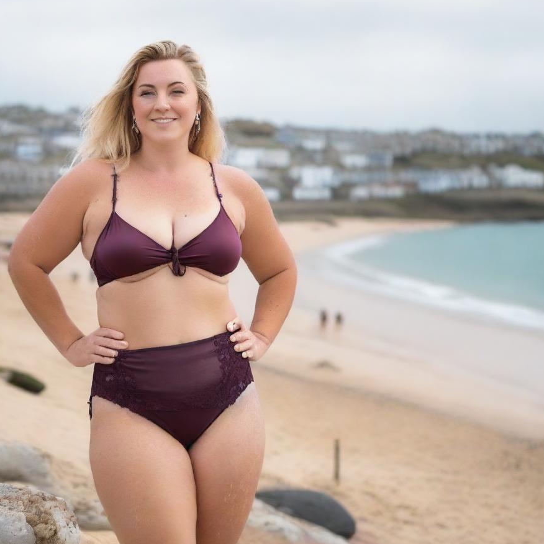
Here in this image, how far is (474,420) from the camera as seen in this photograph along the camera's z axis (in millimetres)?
12906

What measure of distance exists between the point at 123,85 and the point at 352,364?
14.5 meters

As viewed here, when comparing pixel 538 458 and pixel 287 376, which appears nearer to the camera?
pixel 538 458

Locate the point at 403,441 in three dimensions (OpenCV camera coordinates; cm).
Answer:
(179, 231, 1122)

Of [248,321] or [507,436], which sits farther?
[248,321]

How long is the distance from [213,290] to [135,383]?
0.38 metres

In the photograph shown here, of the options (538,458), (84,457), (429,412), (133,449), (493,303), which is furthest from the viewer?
(493,303)

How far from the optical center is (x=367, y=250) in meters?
50.4

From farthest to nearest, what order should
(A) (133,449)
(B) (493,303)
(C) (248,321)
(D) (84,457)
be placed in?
1. (B) (493,303)
2. (C) (248,321)
3. (D) (84,457)
4. (A) (133,449)

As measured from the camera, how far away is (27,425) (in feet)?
25.2

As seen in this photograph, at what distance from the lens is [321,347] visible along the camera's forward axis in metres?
18.6

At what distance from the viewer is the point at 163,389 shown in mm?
2505

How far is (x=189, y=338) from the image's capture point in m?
2.56

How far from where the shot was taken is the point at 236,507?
2.62 meters

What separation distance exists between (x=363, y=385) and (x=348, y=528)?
306 inches

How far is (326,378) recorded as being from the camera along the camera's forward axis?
15206mm

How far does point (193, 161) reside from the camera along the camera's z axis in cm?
278

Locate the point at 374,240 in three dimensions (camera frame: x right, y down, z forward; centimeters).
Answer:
(757, -236, 6048)

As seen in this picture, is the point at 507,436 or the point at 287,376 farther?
the point at 287,376

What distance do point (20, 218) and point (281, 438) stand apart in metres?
54.6

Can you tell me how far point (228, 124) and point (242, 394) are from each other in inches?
48.1

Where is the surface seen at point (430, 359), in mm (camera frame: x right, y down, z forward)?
(3489, 1932, 18079)

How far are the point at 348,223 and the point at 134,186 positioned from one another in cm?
7317
